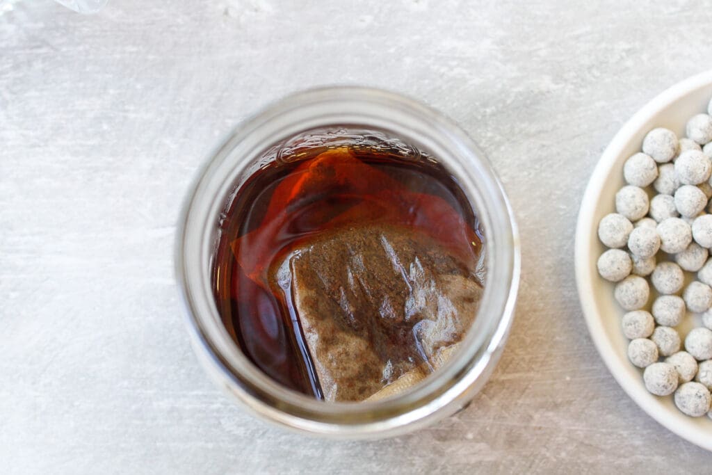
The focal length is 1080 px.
the tea bag at (377, 306) depth - 11.6 inches
viewer distance to the clear glass at (361, 127) - 11.5 inches
d(the dark brown tea at (348, 270), the clear glass at (361, 127)) - 1.5 inches
the spot at (249, 99) depth value - 14.4 inches
range to the dark brown tea - 11.7 inches
3D distance between the spot at (564, 201) and the tea bag at (377, 306) - 3.9 inches
d(the spot at (8, 275), the spot at (249, 99)) - 4.0 inches
depth to the spot at (564, 201) - 14.3 inches
